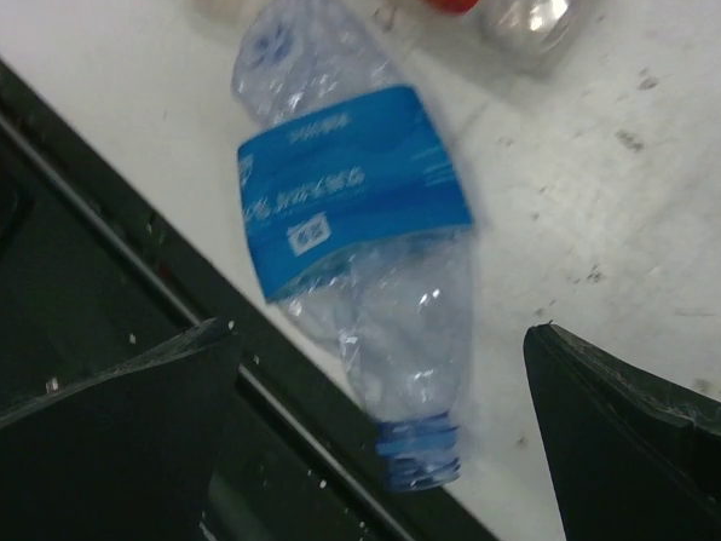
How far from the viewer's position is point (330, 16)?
0.210 metres

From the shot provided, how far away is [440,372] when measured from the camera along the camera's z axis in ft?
0.723

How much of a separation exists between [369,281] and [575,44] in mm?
128

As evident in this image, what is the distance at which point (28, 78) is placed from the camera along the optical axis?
13.09 inches

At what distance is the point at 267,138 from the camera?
21.0 cm

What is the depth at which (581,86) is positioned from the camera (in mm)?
205

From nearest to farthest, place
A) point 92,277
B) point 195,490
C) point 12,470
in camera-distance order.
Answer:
point 12,470
point 195,490
point 92,277

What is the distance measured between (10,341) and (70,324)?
4.8 cm

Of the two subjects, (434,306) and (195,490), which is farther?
(434,306)

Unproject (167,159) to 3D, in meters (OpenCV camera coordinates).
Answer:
(-0.102, -0.059, 0.285)

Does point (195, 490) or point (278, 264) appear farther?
point (278, 264)

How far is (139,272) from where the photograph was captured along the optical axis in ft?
0.948

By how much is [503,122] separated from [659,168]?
0.208 feet

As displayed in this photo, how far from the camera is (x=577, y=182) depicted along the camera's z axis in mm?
203

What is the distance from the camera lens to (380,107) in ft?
0.677

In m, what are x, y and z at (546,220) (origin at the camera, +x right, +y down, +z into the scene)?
(0.075, -0.020, 0.207)

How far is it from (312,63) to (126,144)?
0.139 metres
